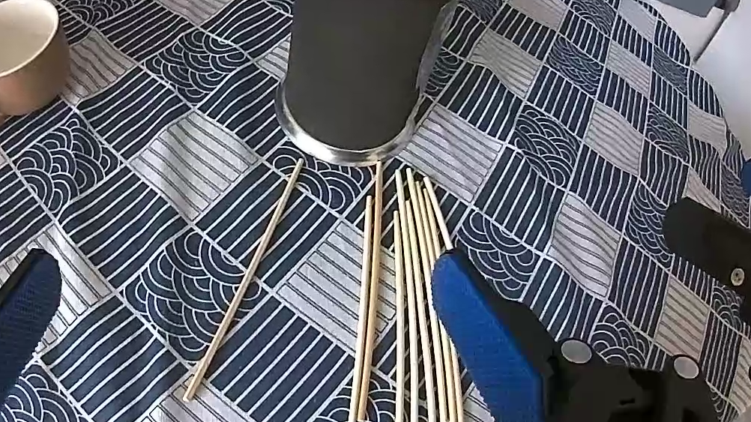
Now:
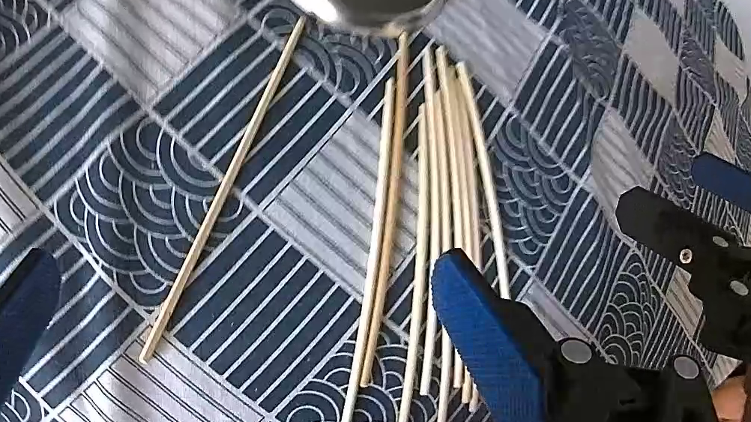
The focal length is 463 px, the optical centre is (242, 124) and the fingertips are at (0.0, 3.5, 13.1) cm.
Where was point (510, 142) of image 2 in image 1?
[473, 232]
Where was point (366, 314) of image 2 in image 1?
[358, 365]
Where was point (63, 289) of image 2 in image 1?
[127, 347]
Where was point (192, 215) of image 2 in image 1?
[224, 296]
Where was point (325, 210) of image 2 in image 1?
[323, 290]
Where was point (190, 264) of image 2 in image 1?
[223, 330]
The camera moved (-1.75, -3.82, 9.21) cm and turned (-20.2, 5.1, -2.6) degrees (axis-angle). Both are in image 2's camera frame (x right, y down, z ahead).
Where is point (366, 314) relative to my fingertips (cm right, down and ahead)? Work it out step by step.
In image 1: (358, 365)
Lens distortion: too large to triangulate
Depth by eye: about 20.9 cm
Right of the camera: about 6.1 cm
Down from the camera: about 9.4 cm
Offset = (right, down, depth) - fingertips = (6.1, 9.4, 20.9) - (0.0, 3.5, 13.1) = (6.1, 5.9, 7.8) cm
Between the fingers? no
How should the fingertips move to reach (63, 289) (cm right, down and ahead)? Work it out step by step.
In image 1: (127, 347)
Lens distortion: too large to triangulate
Depth by eye: about 20.0 cm
Right of the camera: about -8.6 cm
Down from the camera: about 7.9 cm
Offset = (right, down, depth) - fingertips = (-8.6, 7.9, 20.0) - (0.0, 3.5, 13.1) = (-8.6, 4.4, 6.9) cm
Between the fingers? no
